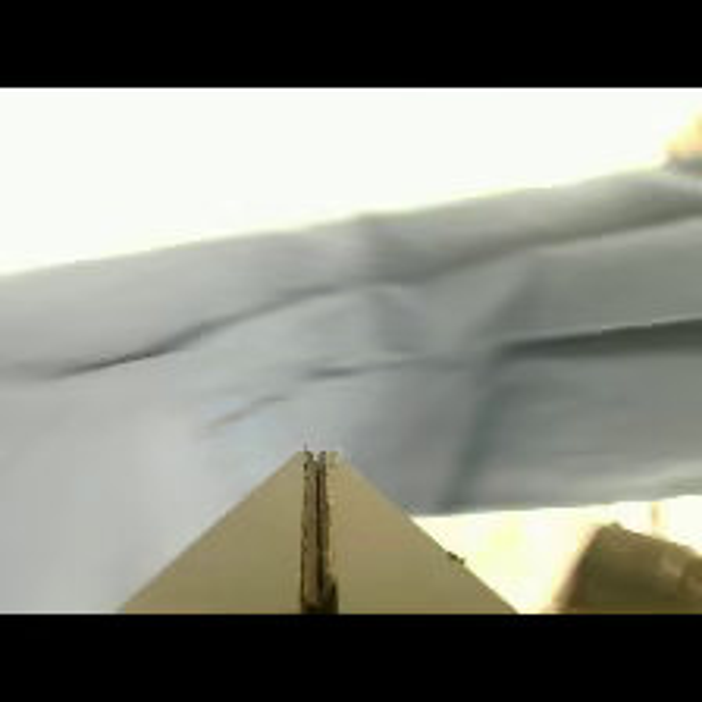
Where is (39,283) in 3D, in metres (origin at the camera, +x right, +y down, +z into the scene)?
(-0.107, -0.030, 0.280)

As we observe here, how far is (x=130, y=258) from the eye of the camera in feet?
1.000

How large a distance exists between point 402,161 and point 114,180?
0.176m

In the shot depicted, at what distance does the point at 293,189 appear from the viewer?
14.25 inches

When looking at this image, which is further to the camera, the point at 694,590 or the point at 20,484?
the point at 694,590

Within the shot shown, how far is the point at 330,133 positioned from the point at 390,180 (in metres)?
0.050

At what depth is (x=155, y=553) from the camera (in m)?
0.329

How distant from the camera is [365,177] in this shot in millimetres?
396

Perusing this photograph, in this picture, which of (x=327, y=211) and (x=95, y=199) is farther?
(x=327, y=211)

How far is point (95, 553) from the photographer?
0.307 meters

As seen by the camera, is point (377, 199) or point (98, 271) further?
point (377, 199)

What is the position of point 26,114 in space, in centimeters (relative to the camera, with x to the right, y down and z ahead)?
(-10.8, -8.9, 27.0)

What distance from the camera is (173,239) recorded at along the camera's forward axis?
31.8 cm

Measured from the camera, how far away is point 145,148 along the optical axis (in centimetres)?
30.5

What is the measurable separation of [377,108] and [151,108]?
138 mm

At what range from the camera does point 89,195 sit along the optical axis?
0.292 meters

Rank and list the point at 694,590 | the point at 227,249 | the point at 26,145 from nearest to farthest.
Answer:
1. the point at 26,145
2. the point at 227,249
3. the point at 694,590

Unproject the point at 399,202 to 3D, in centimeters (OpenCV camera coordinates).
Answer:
(4.0, -8.9, 41.8)

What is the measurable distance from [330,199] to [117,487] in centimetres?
17.5

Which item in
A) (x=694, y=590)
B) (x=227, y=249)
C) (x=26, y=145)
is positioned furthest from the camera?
(x=694, y=590)

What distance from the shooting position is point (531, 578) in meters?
0.556

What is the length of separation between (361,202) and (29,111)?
0.584 feet
